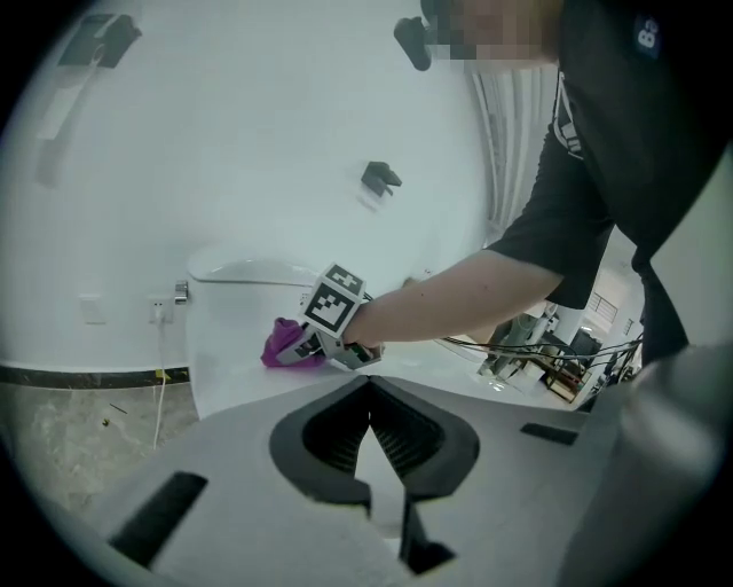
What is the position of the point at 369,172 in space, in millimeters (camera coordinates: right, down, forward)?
(9, -546, 698)

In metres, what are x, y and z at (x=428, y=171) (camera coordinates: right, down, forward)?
(0.427, -0.839, 1.023)

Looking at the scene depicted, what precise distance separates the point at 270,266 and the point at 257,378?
0.234 metres

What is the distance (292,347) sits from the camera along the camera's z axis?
0.262 metres

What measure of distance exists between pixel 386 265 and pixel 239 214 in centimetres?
91.1

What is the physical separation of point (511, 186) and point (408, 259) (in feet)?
7.554

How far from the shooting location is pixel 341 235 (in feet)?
2.577

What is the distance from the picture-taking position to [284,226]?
0.568 meters

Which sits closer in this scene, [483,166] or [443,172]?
[443,172]

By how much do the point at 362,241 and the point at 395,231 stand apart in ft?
0.960

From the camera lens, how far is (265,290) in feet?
1.117

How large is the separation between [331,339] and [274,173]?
0.555 metres

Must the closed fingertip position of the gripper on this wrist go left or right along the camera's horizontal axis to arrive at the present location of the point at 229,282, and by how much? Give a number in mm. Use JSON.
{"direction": "left", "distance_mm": 265}

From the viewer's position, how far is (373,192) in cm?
79.1

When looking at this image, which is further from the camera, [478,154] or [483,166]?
[483,166]

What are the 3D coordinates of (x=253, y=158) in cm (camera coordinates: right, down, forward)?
(-34.1, -40.1, 38.7)

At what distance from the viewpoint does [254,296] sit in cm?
32.4

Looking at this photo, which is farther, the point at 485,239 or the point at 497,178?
the point at 485,239

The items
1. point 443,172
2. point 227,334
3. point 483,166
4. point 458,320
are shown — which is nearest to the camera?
point 458,320

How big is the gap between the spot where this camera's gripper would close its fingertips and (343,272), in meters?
0.172

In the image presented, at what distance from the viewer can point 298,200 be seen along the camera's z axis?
0.558 metres

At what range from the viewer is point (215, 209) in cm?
38.0

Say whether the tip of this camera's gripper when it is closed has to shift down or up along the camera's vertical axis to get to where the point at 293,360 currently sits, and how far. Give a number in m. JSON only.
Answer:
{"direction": "down", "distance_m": 0.065}

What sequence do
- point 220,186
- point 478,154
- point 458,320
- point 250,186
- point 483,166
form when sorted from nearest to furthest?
point 458,320, point 220,186, point 250,186, point 478,154, point 483,166

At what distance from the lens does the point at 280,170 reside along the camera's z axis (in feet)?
1.514

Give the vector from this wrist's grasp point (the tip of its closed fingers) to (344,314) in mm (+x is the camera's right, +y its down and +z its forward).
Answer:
(-39, -23, 119)

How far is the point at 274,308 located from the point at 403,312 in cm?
29.5
